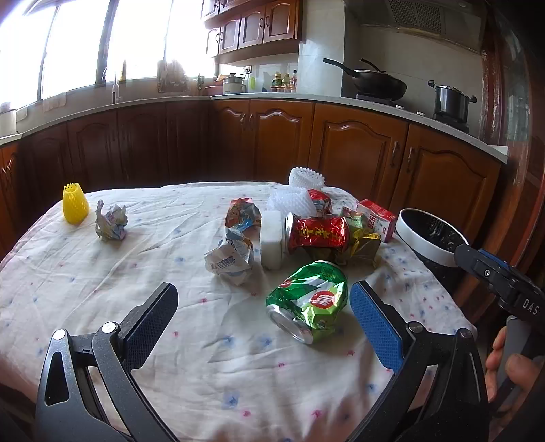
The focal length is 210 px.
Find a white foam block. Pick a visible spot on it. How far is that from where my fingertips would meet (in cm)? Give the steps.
Where the fingertips would meet: at (262, 278), depth ≈ 13.1 cm
White foam block: at (271, 235), depth ≈ 26.0 cm
Ahead = object depth - fingertip depth = 26.0 - 13.1 = 12.9 cm
Right of the fingertips ≈ 1.1 cm
Down from the fingertips ≈ -2.0 cm
Straight-line distance = sqrt(ahead^2 + right^2 + down^2) = sqrt(12.9^2 + 1.1^2 + (-2.0)^2) = 13.1 cm
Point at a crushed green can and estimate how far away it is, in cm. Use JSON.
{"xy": [303, 306], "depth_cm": 19.0}
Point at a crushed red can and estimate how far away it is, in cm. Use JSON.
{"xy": [330, 232], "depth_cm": 27.5}
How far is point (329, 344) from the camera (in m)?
0.178
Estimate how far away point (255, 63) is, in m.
1.564
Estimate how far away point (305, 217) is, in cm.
31.8
